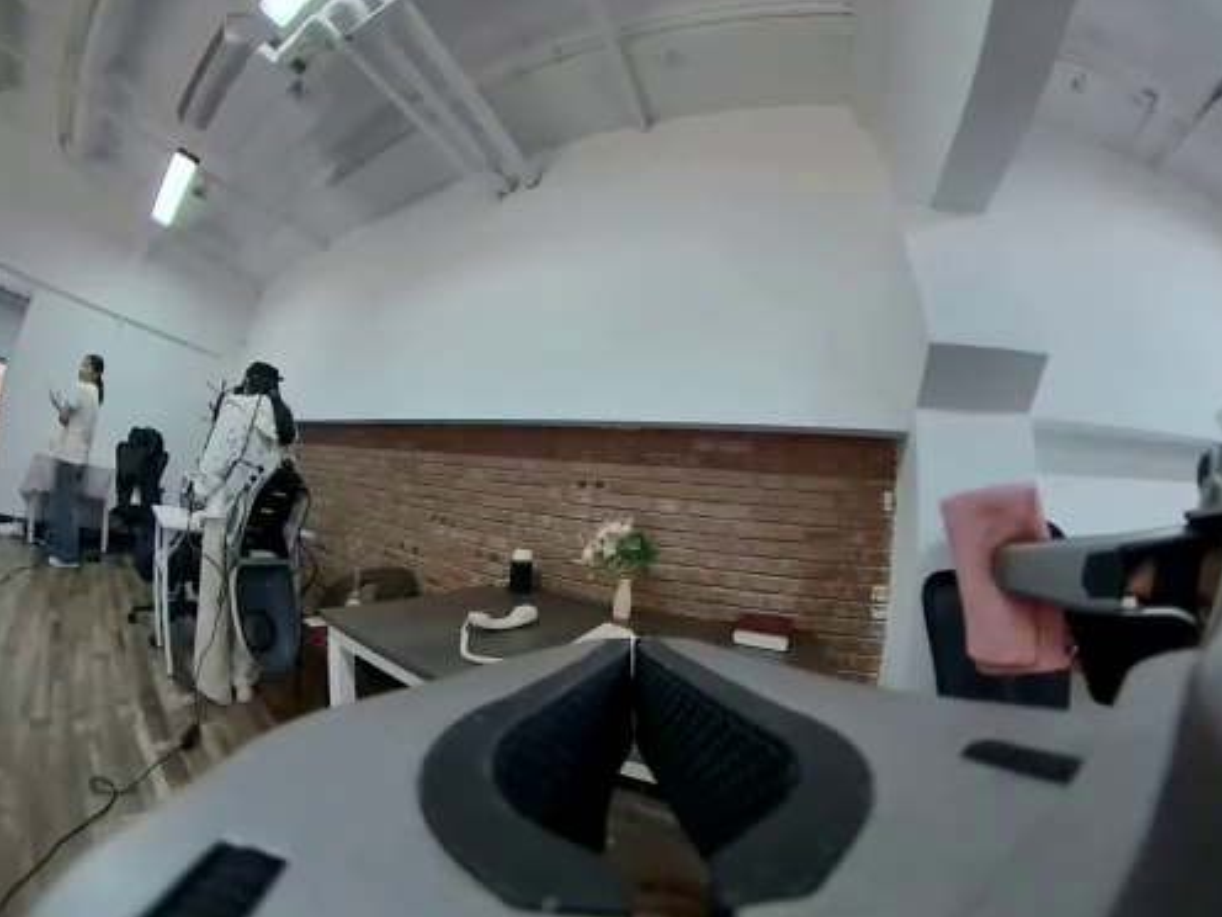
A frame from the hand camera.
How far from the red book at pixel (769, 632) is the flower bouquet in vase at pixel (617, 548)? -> Approximately 53 cm.
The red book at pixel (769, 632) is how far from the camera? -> Approximately 98 cm.
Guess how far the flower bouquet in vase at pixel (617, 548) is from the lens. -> Approximately 117 cm.
